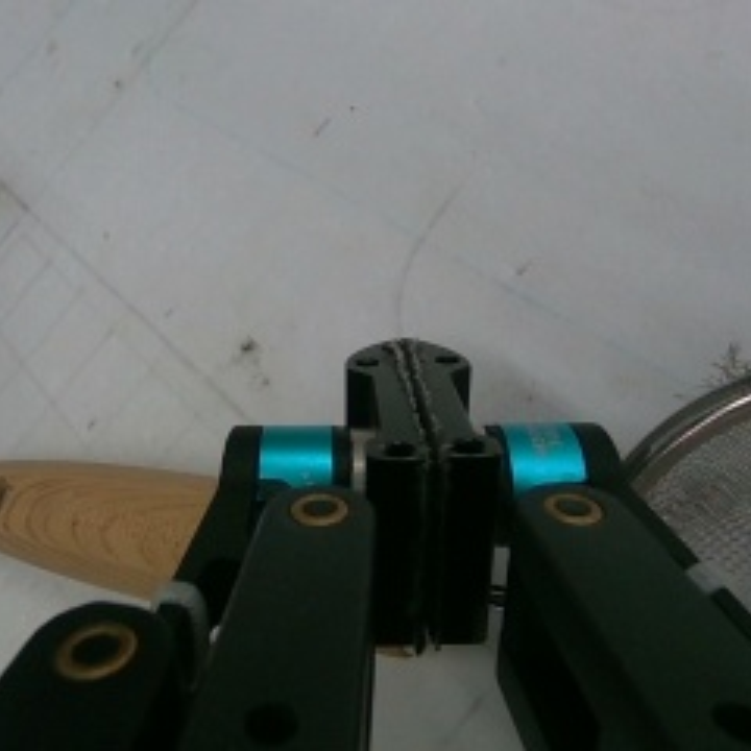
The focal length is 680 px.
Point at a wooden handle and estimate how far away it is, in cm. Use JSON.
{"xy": [89, 521], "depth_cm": 11.6}
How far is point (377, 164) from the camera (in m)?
0.15
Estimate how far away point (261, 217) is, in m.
0.16
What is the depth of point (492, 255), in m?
0.13
